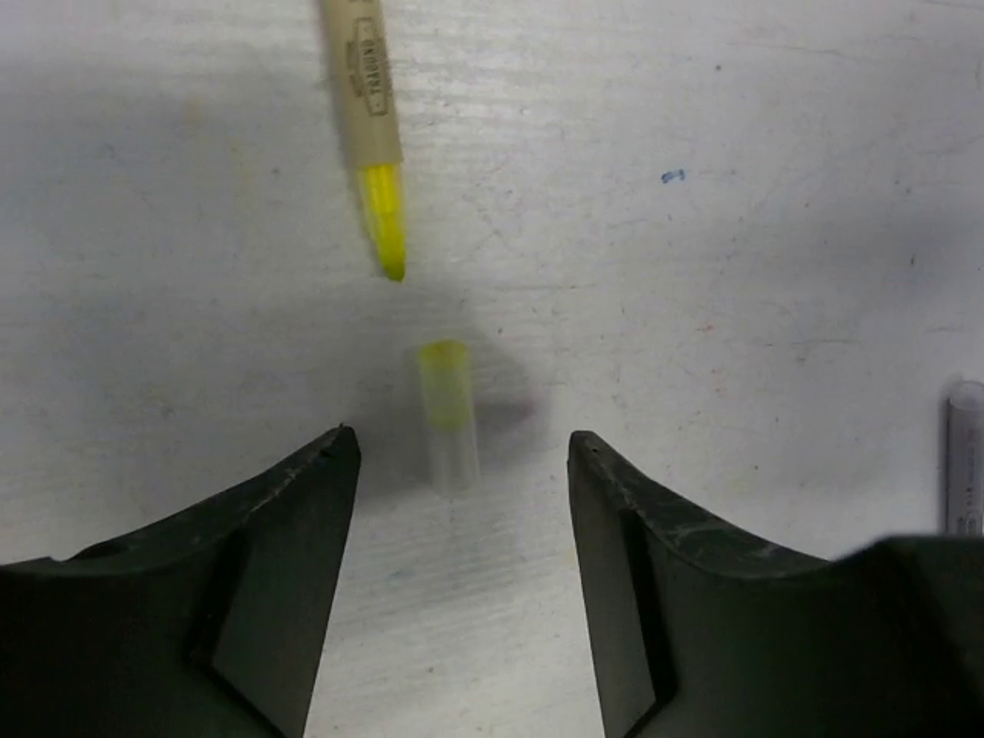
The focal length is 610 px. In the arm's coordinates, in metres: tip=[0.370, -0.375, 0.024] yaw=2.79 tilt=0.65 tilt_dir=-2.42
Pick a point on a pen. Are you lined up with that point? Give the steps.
Pen: at (377, 176)
Spot straight below the gripper: (446, 426)
Offset right in the picture ≈ -0.017 m
Offset up in the picture ≈ 0.063 m
Picture right, in the arm's axes = (cos(yaw), sin(yaw)) = (cos(2.79), sin(2.79)) = (-0.939, 0.344)
Picture up, in the arm's axes = (-sin(yaw), cos(yaw)) = (-0.344, -0.939)
Move = offset right · picture right + offset up · picture up = -0.017 · (-0.939, 0.344) + 0.063 · (-0.344, -0.939) = (-0.006, -0.065) m
New position = tip + move = (0.370, -0.375) + (-0.006, -0.065) = (0.364, -0.440) m
Distance to move = √((-0.006)² + (-0.065)²) = 0.065 m
Lined up (within 0.02 m)? 0.065 ≥ 0.02, so no
